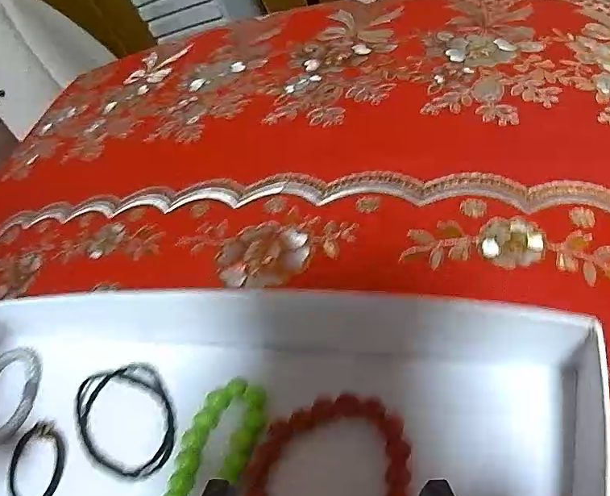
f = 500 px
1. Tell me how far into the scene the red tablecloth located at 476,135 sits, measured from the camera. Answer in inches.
It's about 10.1 in away.
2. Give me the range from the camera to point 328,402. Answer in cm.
18.1 cm, roughly.
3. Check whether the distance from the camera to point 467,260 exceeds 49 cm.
No
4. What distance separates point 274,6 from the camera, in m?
It's roughly 0.921 m from the lens.
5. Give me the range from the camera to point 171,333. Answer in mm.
Its depth is about 222 mm.
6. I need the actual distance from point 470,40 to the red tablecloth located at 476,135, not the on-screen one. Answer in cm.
About 11.3 cm.
